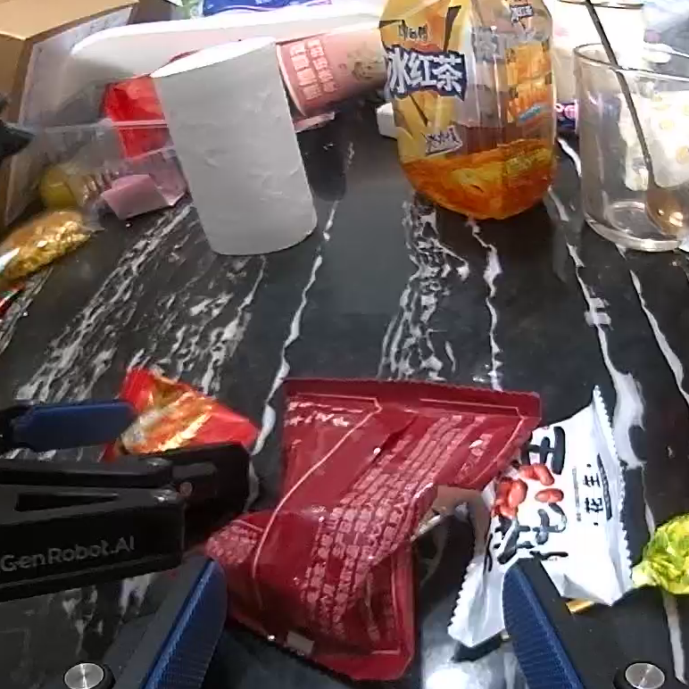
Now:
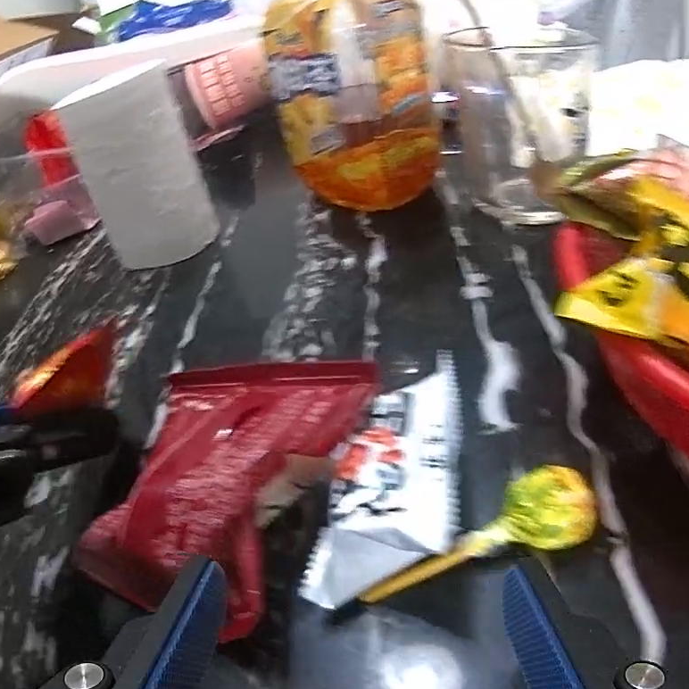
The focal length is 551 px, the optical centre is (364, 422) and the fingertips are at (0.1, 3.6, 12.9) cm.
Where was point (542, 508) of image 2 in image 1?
[685, 556]
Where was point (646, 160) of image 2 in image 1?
out of view
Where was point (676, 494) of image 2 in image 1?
out of view
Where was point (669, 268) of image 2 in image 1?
out of view
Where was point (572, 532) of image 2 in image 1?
out of view
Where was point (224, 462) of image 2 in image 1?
[381, 493]
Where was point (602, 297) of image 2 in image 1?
out of view
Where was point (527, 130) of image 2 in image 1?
[641, 152]
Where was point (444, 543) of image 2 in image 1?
[614, 594]
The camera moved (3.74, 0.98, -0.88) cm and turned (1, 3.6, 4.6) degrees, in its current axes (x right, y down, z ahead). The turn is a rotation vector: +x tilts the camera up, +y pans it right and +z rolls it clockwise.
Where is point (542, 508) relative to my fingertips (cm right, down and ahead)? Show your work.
Same point in image 1: (685, 556)
Lens distortion: too large to triangulate
Depth by eye: about 15.5 cm
Right of the camera: about 5.2 cm
Down from the camera: about 2.5 cm
From the fingertips = (right, down, depth) - fingertips = (5.2, 2.5, 15.5) - (0.1, 3.6, 12.9) = (5.1, -1.1, 2.6) cm
Would the fingertips close on that exact spot? no
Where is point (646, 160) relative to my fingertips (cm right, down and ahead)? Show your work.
Same point in image 1: out of view, so can't triangulate
Depth by eye: about 16.8 cm
Right of the camera: about 10.5 cm
Down from the camera: about -9.7 cm
From the fingertips = (right, down, depth) - fingertips = (10.5, -9.7, 16.8) - (0.1, 3.6, 12.9) = (10.4, -13.3, 3.9) cm
Would the fingertips close on that exact spot? no
